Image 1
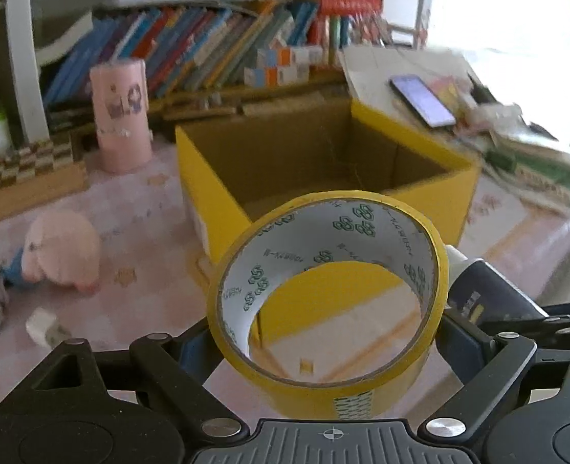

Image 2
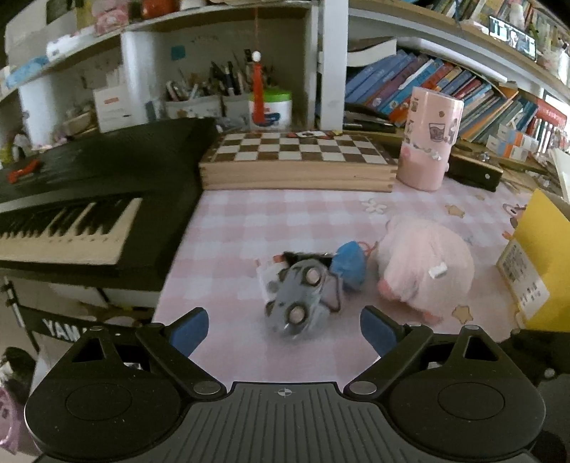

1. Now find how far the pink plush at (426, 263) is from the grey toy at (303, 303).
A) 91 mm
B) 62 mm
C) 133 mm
A) 91 mm
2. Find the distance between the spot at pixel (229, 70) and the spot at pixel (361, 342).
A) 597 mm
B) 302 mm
A) 597 mm
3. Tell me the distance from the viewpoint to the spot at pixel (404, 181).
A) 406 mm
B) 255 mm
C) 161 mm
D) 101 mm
A) 406 mm
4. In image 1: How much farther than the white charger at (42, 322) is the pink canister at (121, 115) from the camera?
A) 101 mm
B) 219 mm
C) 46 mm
B) 219 mm
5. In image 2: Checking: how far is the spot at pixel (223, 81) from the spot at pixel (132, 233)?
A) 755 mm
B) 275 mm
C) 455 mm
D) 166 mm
C) 455 mm
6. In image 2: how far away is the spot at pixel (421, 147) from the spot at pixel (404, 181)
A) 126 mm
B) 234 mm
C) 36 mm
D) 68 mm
D) 68 mm
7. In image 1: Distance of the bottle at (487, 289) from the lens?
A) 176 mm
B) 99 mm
A) 176 mm
